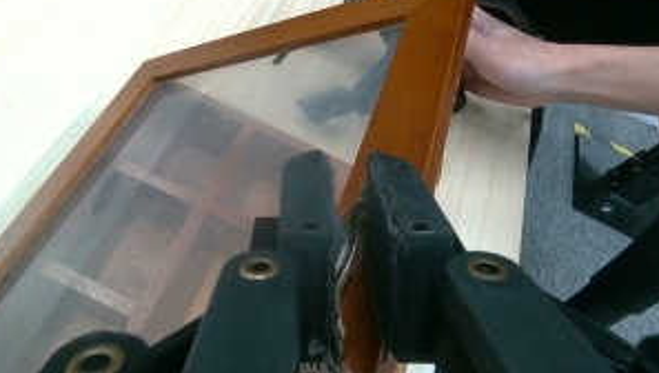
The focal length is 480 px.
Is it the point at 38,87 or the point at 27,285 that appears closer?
the point at 27,285

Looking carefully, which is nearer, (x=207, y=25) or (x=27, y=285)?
(x=27, y=285)

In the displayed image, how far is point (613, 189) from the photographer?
5.136 feet

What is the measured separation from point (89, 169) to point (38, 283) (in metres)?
0.068

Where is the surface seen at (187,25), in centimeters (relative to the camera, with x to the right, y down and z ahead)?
(-12.0, -13.6, 39.1)

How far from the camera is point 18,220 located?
239mm

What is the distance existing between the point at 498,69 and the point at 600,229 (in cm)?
136.1

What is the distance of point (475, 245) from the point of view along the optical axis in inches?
14.78

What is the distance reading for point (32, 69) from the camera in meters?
0.321

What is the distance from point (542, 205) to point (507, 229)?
46.81 inches

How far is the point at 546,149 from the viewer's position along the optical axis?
5.288 feet

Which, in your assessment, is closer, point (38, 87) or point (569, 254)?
point (38, 87)

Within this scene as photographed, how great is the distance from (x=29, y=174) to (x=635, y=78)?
423mm

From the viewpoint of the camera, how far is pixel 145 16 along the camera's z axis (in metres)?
0.380

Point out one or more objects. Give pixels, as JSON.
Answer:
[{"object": "raised glass lid", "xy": [416, 105]}]

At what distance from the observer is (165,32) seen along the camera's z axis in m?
0.379

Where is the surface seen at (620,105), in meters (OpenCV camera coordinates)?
(0.220, -0.062, 0.375)

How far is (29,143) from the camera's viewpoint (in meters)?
0.295
